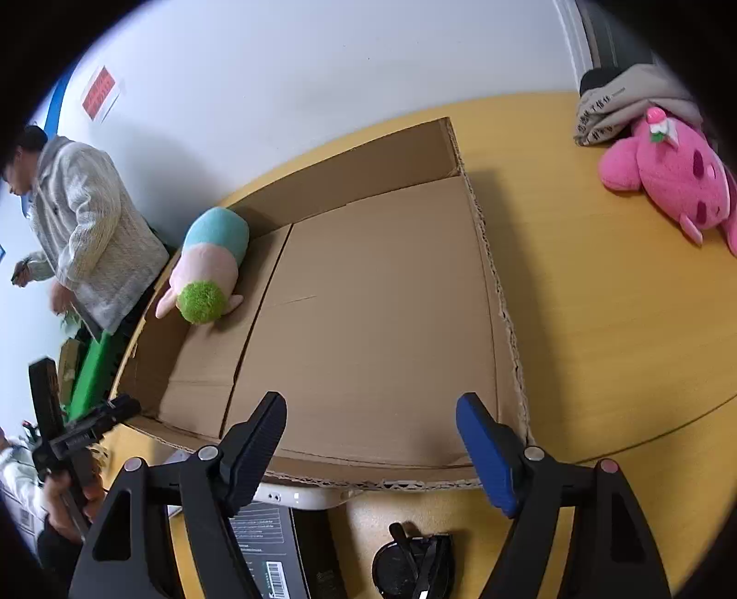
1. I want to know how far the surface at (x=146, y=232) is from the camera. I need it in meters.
approx. 0.750 meters
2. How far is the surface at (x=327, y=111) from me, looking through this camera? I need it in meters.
approx. 0.657 meters
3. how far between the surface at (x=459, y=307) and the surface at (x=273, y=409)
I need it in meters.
approx. 0.177 meters
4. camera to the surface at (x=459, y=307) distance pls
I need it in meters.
approx. 0.232 meters
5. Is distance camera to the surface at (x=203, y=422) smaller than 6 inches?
no
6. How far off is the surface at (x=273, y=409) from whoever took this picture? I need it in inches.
approx. 4.1 inches
